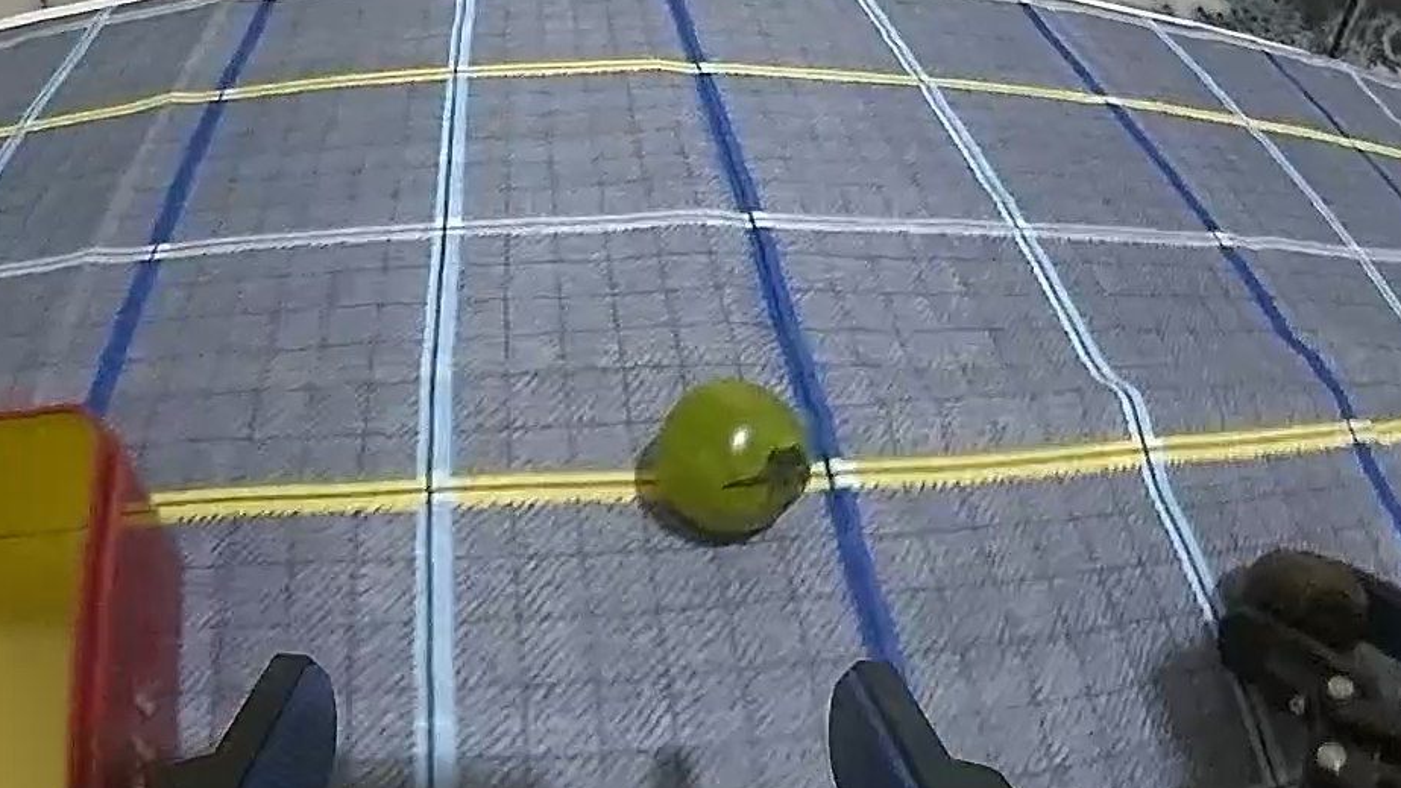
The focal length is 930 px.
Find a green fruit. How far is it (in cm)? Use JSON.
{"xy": [729, 457], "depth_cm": 20.8}
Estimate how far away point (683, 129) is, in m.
0.346
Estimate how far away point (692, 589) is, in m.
0.219
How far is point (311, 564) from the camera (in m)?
0.222
